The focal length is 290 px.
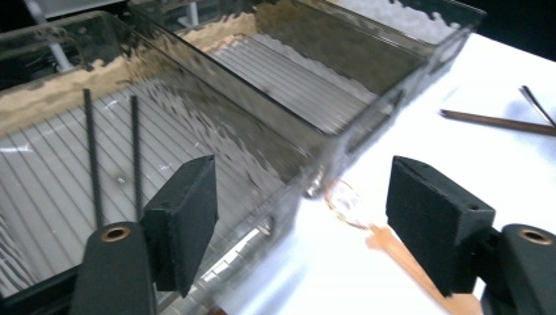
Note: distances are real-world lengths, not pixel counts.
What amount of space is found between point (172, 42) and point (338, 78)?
0.192 meters

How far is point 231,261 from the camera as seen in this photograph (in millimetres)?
153

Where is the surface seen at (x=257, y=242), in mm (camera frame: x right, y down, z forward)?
(-12, 50, 169)

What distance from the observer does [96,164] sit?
239 millimetres

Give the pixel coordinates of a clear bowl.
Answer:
[252, 167]

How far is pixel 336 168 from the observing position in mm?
230

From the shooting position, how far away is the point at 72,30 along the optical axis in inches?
10.08

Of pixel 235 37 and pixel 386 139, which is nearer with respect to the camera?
pixel 386 139

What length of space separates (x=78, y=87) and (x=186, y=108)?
0.127 meters

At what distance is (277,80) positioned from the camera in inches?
13.43

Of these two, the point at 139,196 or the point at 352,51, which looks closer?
the point at 139,196

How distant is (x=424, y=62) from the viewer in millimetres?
250

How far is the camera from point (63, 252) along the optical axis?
0.191 metres

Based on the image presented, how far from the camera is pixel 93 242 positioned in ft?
0.202

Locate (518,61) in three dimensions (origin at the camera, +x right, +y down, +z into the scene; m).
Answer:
(0.360, -0.144, 0.423)

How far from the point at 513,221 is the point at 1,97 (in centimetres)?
45.4

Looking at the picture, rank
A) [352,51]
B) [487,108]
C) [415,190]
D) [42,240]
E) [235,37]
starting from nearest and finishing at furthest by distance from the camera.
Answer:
1. [415,190]
2. [42,240]
3. [352,51]
4. [487,108]
5. [235,37]

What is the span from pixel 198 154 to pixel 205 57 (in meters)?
0.084
